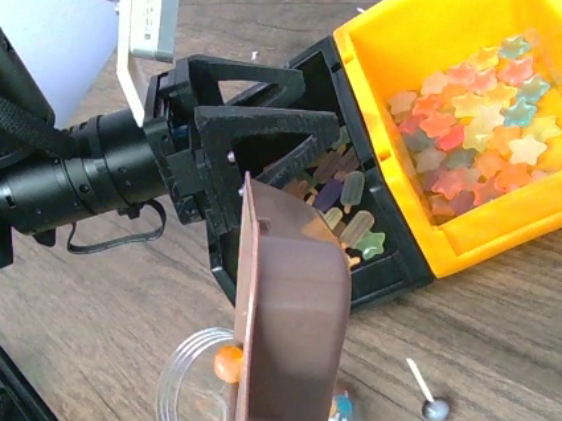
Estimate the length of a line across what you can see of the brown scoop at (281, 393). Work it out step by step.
Physical size ≈ 2.1 cm
Opposite edges: (237, 391), (331, 397)
Size in the image = √((331 − 237)² + (397 − 391)²) = 94 px
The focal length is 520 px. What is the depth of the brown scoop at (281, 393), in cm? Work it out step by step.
Distance = focal length × physical size / size in the image = 520 × 2.1 / 94 = 11.6 cm
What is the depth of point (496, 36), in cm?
35.7
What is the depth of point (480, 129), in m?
0.345
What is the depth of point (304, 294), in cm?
10.7
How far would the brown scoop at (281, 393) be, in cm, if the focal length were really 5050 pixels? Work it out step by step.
Distance = focal length × physical size / size in the image = 5050 × 2.1 / 94 = 112.8 cm
